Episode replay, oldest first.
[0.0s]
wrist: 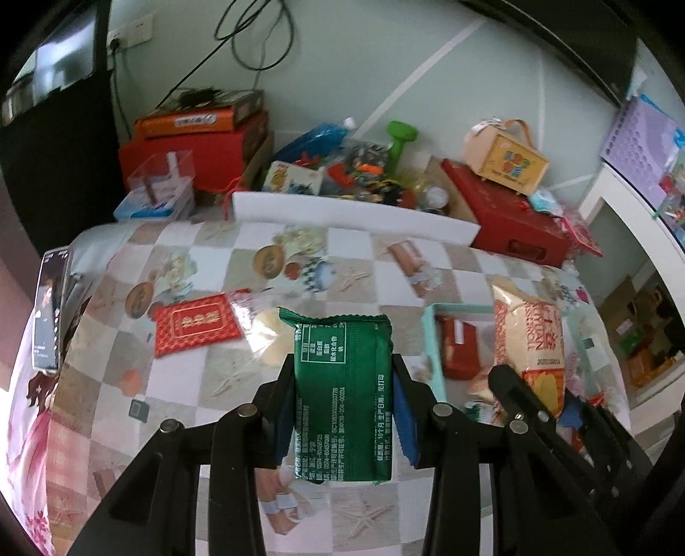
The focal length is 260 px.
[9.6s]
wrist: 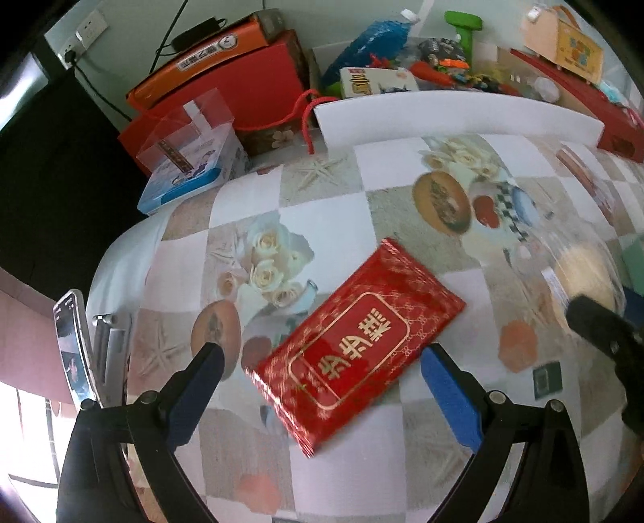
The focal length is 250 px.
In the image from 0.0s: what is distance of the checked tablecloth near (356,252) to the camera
about 35.1 centimetres
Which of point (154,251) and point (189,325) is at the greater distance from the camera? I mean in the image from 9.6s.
point (154,251)
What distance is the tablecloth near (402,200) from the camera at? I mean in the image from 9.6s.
about 15.3 centimetres
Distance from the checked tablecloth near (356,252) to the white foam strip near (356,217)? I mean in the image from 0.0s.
about 7.2 centimetres
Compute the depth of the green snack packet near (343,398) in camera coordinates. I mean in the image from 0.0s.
about 9.9 centimetres
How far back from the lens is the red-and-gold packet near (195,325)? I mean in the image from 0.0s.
about 24.3 centimetres
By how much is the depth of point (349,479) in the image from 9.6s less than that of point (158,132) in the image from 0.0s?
25.4 centimetres
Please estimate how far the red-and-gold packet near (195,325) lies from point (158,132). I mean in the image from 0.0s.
about 42.3 centimetres
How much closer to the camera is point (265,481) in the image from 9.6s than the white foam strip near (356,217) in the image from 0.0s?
28.1 centimetres
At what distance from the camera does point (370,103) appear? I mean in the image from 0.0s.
about 49.6 centimetres
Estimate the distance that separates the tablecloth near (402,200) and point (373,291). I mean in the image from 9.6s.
about 6.8 centimetres
